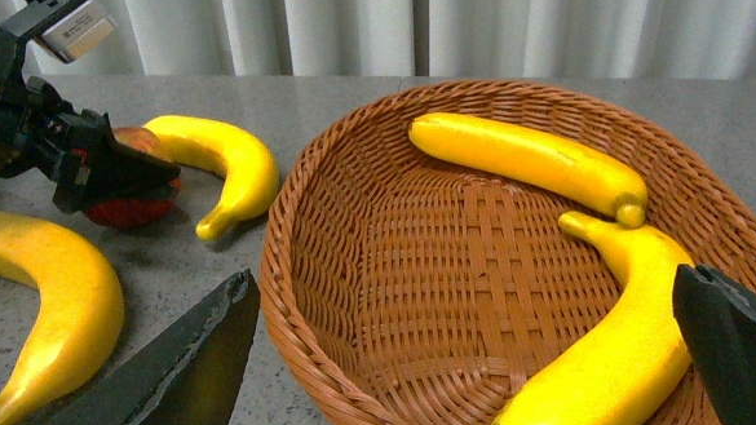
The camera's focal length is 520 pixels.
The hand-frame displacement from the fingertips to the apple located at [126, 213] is 20.6 cm to the left, 13.9 cm down and 21.6 cm forward.
